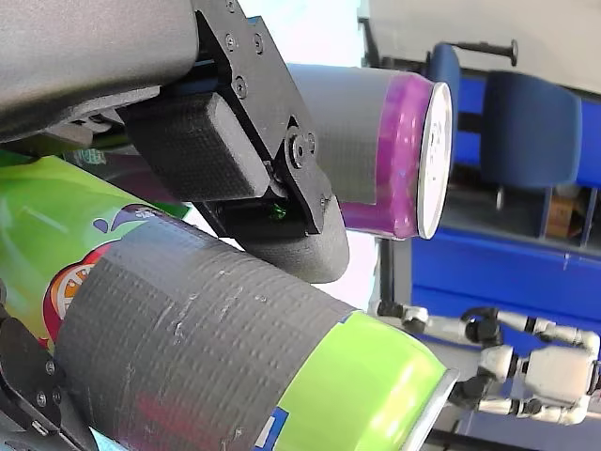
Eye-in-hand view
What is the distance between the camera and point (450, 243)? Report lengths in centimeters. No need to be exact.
311 centimeters.
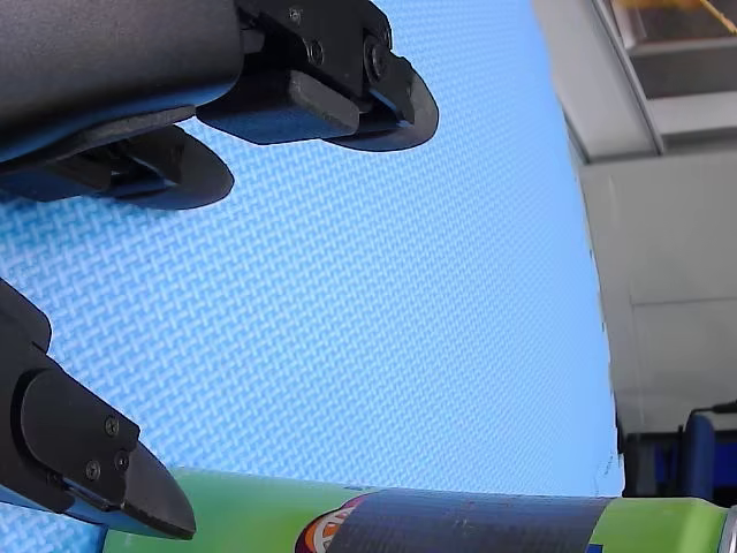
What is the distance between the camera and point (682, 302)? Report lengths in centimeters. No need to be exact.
232 centimeters.
